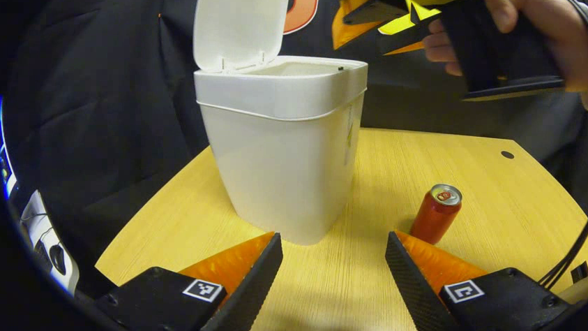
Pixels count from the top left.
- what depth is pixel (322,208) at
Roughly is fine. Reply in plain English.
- Roughly 296 millimeters from the viewpoint.
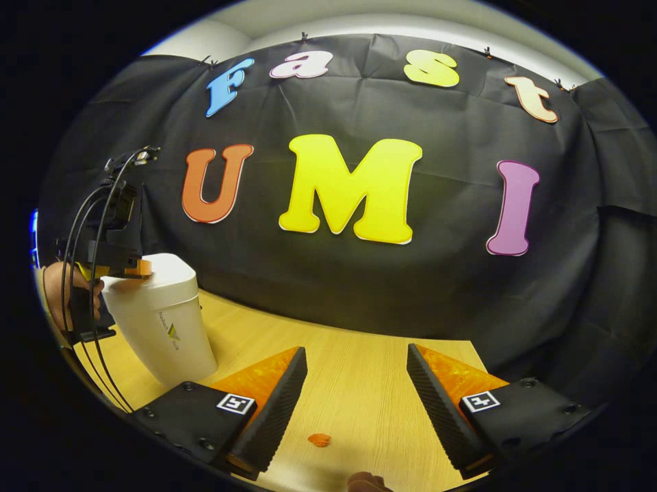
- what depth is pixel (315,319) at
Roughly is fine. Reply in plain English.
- Roughly 610 millimeters from the viewpoint.
